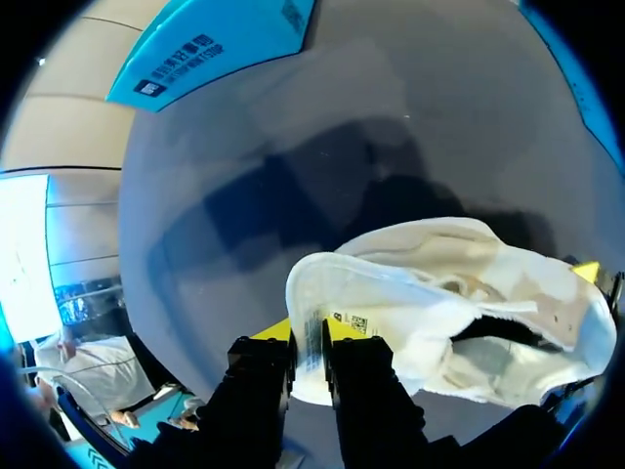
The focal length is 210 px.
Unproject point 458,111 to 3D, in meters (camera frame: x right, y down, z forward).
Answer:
(0.131, -0.113, 0.121)

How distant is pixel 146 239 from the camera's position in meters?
0.319

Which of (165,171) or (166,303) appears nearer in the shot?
(165,171)

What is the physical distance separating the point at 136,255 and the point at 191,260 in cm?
26.2

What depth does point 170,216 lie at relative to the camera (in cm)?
27.2

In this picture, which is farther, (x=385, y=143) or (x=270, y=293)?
(x=270, y=293)

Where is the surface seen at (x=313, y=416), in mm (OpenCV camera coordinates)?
(4, 246, 207)

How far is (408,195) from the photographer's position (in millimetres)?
150

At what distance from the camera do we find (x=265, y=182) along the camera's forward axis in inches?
7.81

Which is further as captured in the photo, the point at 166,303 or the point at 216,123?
the point at 166,303

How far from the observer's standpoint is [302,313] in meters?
0.110

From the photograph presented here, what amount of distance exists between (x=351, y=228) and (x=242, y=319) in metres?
0.169

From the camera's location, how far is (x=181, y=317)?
29.0 cm

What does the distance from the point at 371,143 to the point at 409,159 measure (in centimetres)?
3.5

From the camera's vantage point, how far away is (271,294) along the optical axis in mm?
207

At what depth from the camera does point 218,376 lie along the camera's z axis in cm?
27.3

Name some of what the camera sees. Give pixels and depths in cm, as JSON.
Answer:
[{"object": "tongue", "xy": [312, 321], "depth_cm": 11.2}]

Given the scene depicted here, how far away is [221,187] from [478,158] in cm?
26.6
